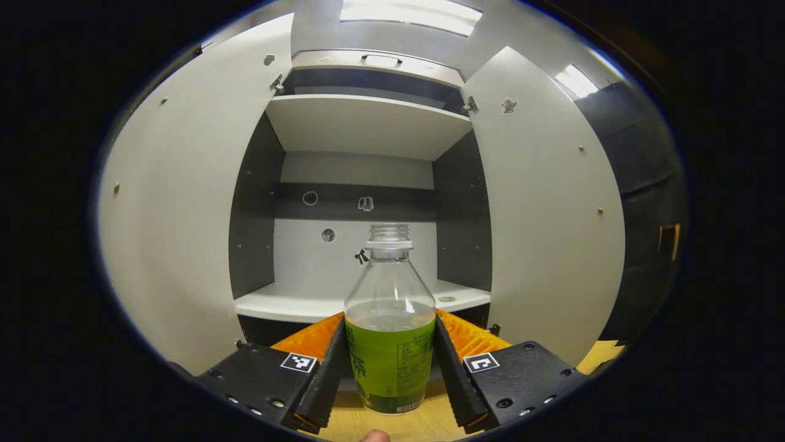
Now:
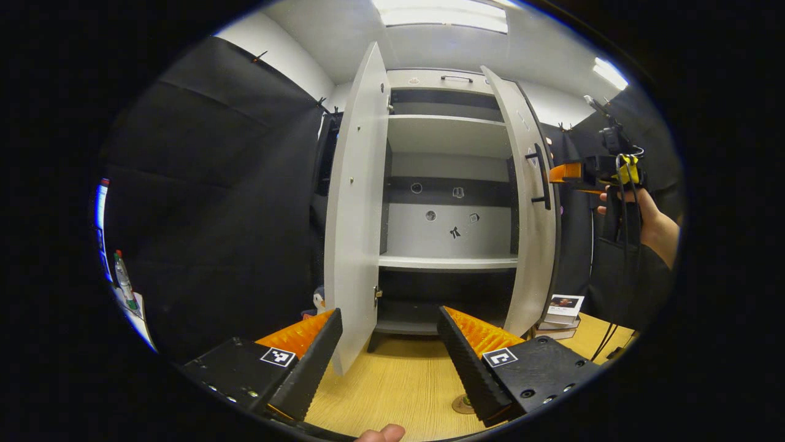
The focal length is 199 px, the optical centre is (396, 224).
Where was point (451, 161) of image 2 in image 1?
[359, 162]
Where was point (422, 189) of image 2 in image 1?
[317, 200]
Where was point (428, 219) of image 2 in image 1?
[325, 240]
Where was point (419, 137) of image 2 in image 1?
[316, 127]
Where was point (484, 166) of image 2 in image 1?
[405, 170]
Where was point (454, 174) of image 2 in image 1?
[361, 180]
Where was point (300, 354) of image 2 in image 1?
on the gripper
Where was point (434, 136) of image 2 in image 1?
[336, 126]
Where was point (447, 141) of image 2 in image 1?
[354, 134]
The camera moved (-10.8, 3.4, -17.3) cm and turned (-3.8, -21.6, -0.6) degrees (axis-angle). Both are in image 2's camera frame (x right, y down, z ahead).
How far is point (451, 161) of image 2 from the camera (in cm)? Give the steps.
Match in image 1: (359, 162)
Lens distortion: too large to triangulate
Depth by eye ≈ 71.2 cm
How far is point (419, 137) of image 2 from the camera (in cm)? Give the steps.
Match in image 1: (316, 127)
Lens distortion: too large to triangulate
Depth by eye ≈ 59.4 cm
